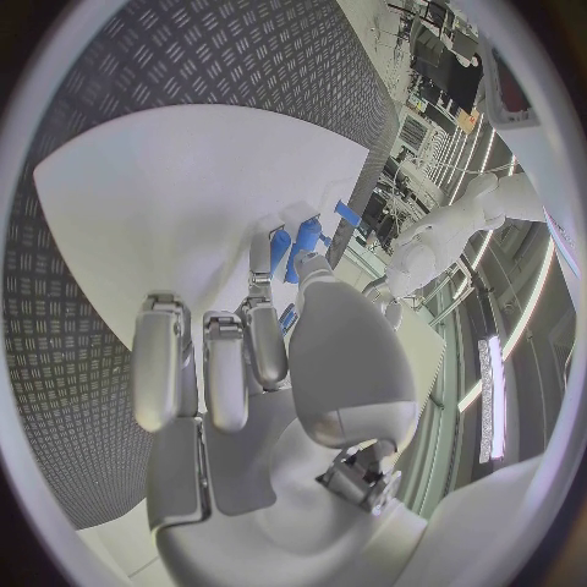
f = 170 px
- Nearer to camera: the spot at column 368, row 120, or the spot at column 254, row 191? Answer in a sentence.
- The spot at column 254, row 191 is closer to the camera.
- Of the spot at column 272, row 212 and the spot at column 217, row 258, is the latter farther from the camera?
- no
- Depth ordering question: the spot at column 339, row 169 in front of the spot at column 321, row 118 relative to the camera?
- no
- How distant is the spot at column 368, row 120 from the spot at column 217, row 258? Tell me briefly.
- Looks like 10.7 in.
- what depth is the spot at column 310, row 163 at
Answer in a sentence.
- The depth is 5.3 in.
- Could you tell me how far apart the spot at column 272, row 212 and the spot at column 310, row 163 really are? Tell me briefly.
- Somewhere around 2.2 in.
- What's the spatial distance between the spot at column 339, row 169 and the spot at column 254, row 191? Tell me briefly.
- Looks like 5.8 in.
